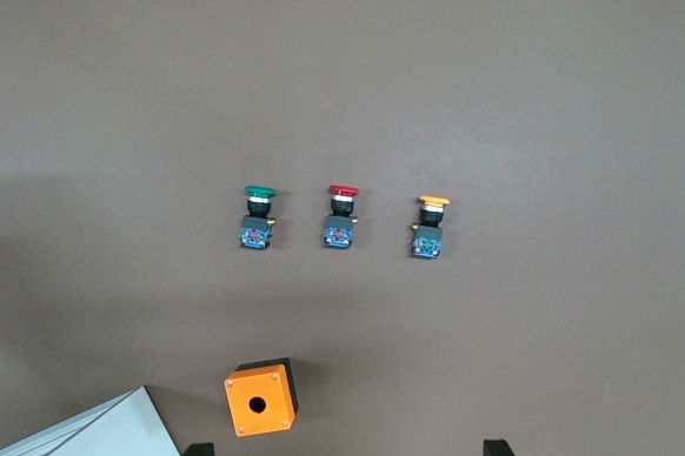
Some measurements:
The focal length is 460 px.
**How far is the orange box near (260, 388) from where the fingertips are (centimeters)? A rough figure will do.**
44 cm

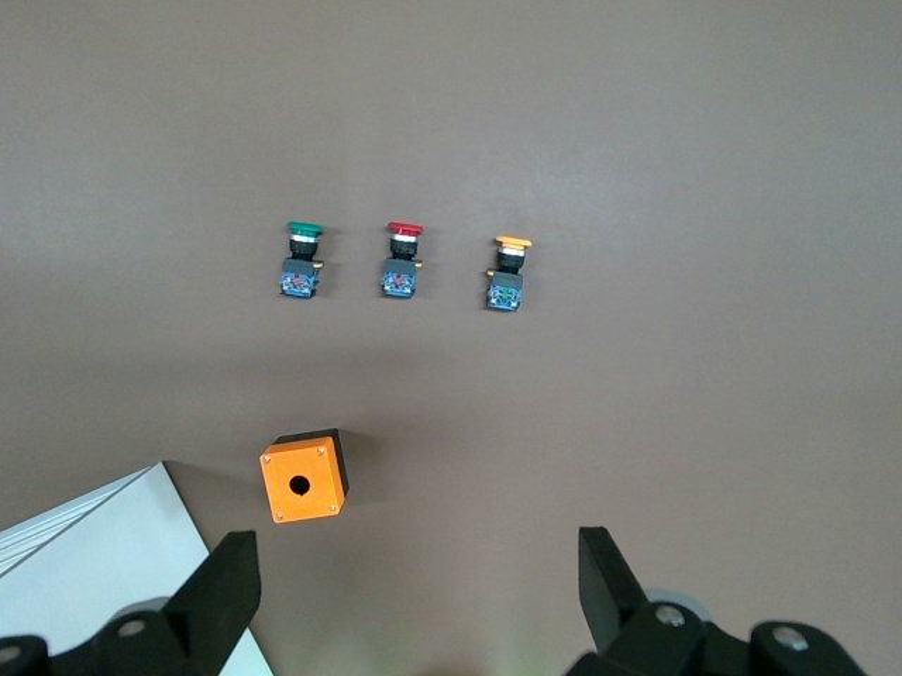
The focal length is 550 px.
**How far is the orange box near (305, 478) from where the fingertips are (centimeters)? A rough figure will do.**
45 cm

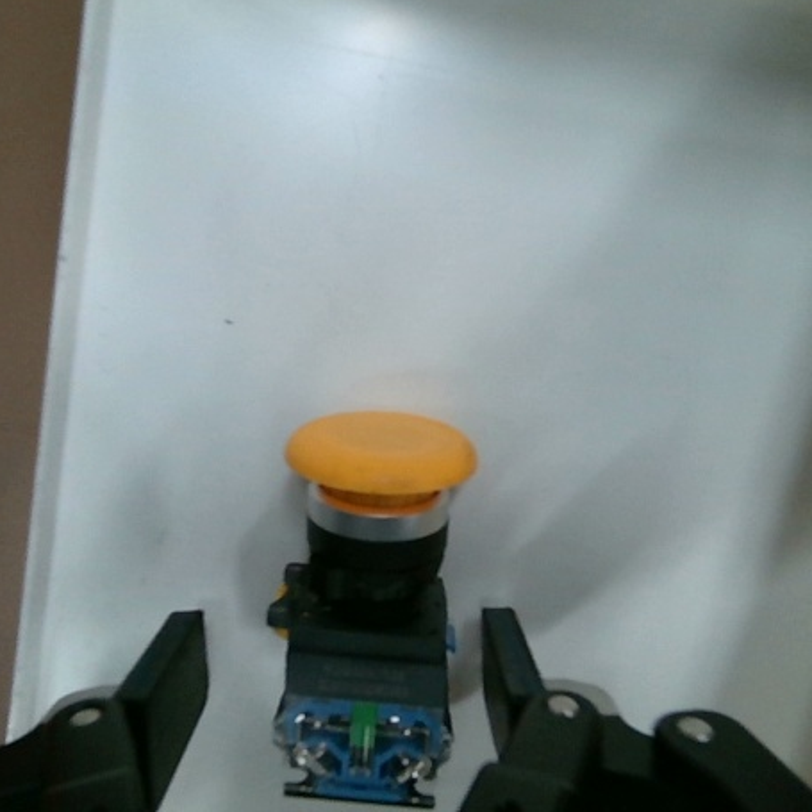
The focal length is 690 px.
**How far is the yellow button from where the fingertips are (centimeters)? A rough figure will do.**
5 cm

